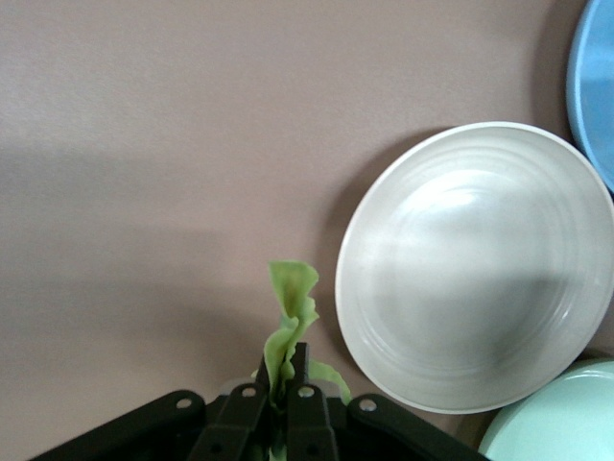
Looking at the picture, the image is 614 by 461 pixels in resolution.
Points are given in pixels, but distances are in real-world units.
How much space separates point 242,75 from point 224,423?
0.189m

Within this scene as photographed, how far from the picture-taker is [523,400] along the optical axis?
267 millimetres

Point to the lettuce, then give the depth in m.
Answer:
(289, 331), 0.138 m

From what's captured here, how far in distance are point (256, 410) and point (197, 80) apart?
185 millimetres

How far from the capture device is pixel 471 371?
0.861 ft

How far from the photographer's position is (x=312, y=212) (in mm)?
241

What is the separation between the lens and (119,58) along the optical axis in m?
0.209

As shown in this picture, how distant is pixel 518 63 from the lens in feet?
0.785

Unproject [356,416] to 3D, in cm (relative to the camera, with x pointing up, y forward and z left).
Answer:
(-5.2, 10.6, -1.3)

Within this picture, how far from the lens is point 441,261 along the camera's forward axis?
0.831 ft

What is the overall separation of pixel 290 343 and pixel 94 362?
6.87 inches

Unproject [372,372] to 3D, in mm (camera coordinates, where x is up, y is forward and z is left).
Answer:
(-89, 239, -40)

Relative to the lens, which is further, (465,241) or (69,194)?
(465,241)

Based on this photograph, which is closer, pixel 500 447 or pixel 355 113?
pixel 355 113

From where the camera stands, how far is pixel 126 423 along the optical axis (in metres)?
0.100

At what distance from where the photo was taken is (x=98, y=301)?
234 millimetres

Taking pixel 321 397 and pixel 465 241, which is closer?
pixel 321 397

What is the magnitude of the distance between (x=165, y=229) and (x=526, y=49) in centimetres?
25.7
